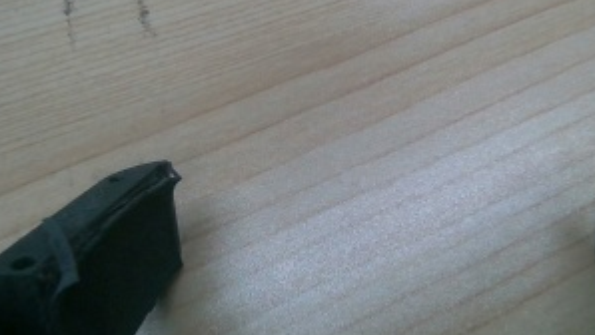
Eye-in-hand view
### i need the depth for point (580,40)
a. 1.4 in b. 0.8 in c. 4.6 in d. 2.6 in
c

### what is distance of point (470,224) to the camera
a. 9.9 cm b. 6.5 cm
a

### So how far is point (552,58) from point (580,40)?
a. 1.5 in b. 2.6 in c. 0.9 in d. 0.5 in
d

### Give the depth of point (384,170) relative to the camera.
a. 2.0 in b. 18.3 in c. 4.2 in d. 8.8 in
c

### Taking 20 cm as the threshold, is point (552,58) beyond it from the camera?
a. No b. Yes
a

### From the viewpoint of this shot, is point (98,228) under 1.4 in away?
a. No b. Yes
a

